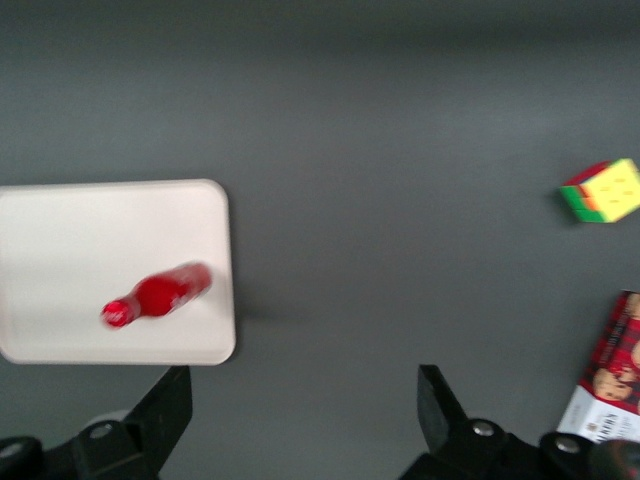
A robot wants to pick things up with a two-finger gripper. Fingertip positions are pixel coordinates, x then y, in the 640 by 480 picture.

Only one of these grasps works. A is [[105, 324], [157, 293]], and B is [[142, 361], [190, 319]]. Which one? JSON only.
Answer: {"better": "A", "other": "misses"}

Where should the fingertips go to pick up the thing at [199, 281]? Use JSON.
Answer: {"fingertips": [[121, 291], [142, 322]]}

